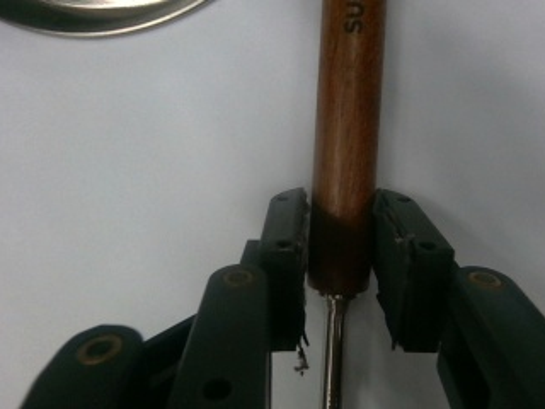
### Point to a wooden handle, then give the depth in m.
(349, 128), 0.085 metres

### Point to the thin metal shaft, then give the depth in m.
(332, 358), 0.093 metres

